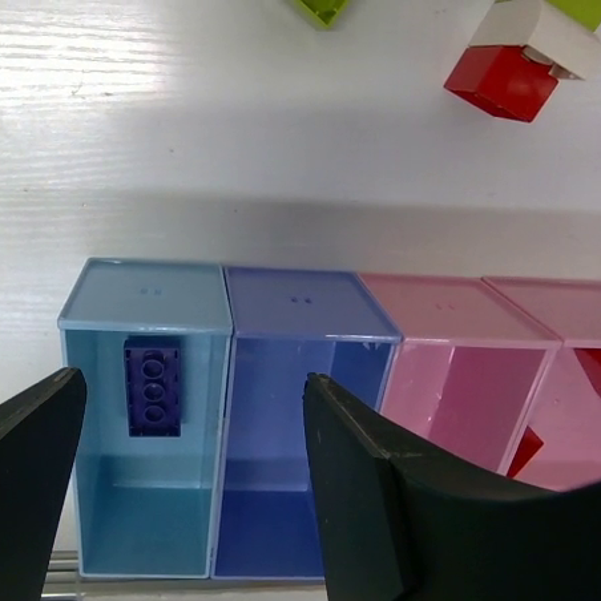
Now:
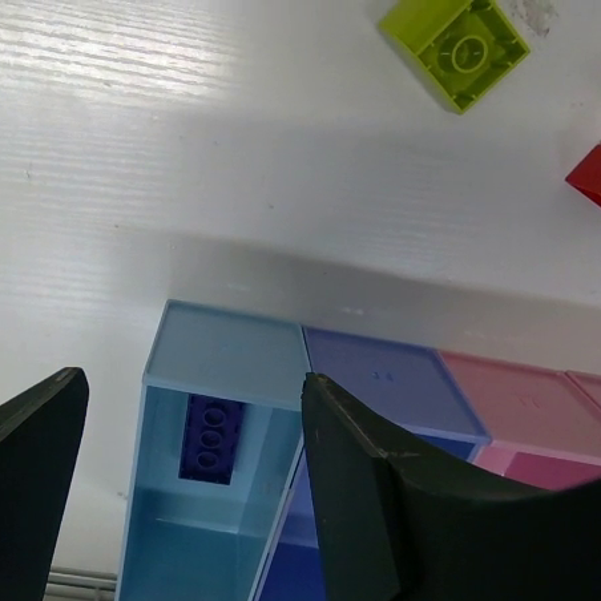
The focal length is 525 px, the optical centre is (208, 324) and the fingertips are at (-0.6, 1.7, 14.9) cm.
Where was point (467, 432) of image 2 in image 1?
[381, 334]
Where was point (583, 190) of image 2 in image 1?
[460, 94]
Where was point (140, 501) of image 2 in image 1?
[96, 469]
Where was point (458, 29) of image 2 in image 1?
out of view
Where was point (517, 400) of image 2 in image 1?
[434, 306]
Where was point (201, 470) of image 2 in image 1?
[150, 425]
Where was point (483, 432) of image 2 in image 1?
[397, 333]
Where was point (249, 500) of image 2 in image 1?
[204, 452]
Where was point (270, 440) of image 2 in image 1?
[213, 385]
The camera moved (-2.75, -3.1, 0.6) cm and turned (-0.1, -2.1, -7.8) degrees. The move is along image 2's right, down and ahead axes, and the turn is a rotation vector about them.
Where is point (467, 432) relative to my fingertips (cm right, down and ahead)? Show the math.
Match in image 1: (381, 334)
Lens distortion: small
With the camera's turn undone = (381, 334) rotated by (0.1, 2.1, 7.8) degrees = (400, 358)
Shift in y = 358 - 432 = -74 px
Pixels from centre = 358 - 324 = 34 px
Depth = (focal length * move down - pixels from centre * move ahead) / shift = (525 * (-3.1) - 34 * 0.6) / (-74) = (-1627.5 - 20.4) / (-74) = -1647.9 / (-74) = 22.3 cm
Right of the camera = (x - centre x) * depth / focal length = (467 - 208) * 22.3 / 525 = 11.0 cm
Down from the camera = (y - centre y) * depth / focal length = (432 - 324) * 22.3 / 525 = 4.6 cm
From the fingertips = (right, down, depth) - fingertips = (11.0, 4.6, 22.3) - (-0.6, 1.7, 14.9) = (11.6, 2.9, 7.4) cm
Between the fingers? no
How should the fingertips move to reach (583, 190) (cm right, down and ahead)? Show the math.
Match in image 1: (460, 94)
Lens distortion: small
With the camera's turn undone = (460, 94) rotated by (0.1, 2.1, 7.8) degrees = (514, 127)
Shift in x = 514 - 583 = -69 px
Pixels from centre = 514 - 208 = 306 px
Depth = (focal length * move right - pixels from centre * move ahead) / shift = (525 * (-2.75) - 306 * 0.6) / (-69) = (-1443.75 - 183.6) / (-69) = -1627.35 / (-69) = 23.6 cm
Right of the camera ~ 17.1 cm
Down from the camera ~ -6.1 cm
From the fingertips = (right, down, depth) - fingertips = (17.1, -6.1, 23.6) - (-0.6, 1.7, 14.9) = (17.7, -7.8, 8.7) cm
Between the fingers? no
